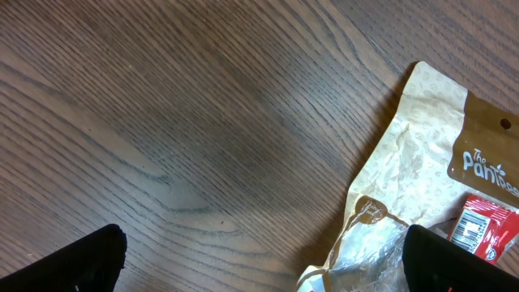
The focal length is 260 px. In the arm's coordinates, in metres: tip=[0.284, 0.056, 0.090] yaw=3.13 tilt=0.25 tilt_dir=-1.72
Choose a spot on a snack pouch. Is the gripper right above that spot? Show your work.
Snack pouch: pixel (443, 157)
Going straight down, the gripper lands at: (253, 164)
Error right in the picture ≈ 0.123 m
Error up in the picture ≈ 0.013 m
Picture right, in the arm's axes = (cos(yaw), sin(yaw)) = (cos(3.13), sin(3.13)) = (-1.000, 0.012)
Picture up, in the arm's axes = (-sin(yaw), cos(yaw)) = (-0.012, -1.000)
Move = error right × picture right + error up × picture up = 0.123 × (-1.000, 0.012) + 0.013 × (-0.012, -1.000) = (-0.123, -0.012) m
New position = tip + move = (0.284, 0.056) + (-0.123, -0.012) = (0.161, 0.044) m
Distance to move = √((-0.123)² + (-0.012)²) = 0.124 m
Lined up (within 0.02 m)? 0.124 ≥ 0.02, so no
